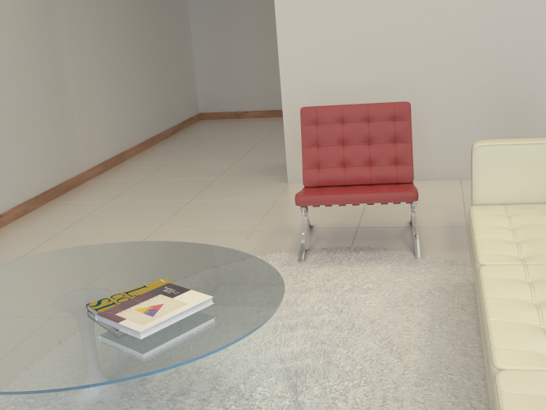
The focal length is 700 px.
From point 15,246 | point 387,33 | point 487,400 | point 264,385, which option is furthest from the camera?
point 387,33

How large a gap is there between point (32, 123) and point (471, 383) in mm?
4217

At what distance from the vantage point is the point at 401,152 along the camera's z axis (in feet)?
14.1

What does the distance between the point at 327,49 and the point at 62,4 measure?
2.39 m

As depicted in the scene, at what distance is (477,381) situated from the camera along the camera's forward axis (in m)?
2.66

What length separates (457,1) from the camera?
16.8ft

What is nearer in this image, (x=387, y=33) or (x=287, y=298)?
(x=287, y=298)

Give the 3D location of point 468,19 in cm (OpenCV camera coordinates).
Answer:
(147, -139, 514)

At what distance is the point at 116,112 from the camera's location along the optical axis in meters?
7.08

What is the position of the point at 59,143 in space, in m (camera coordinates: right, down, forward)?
(-1.81, -0.52, 6.04)

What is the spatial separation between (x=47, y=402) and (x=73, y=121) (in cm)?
387

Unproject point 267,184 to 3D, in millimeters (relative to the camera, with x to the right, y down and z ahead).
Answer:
(-45, -177, 5868)

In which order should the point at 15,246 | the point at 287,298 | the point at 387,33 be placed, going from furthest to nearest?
the point at 387,33
the point at 15,246
the point at 287,298

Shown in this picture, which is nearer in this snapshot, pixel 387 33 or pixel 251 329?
pixel 251 329

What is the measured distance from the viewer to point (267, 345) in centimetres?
310

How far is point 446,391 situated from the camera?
2.63 metres

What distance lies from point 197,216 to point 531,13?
113 inches

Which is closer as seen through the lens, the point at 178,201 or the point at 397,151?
the point at 397,151

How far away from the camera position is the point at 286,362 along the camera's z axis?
2939 mm

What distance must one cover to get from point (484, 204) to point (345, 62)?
2389 mm

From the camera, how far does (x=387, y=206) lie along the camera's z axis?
196 inches

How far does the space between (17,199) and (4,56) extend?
42.2 inches

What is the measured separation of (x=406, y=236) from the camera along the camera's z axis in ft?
14.2
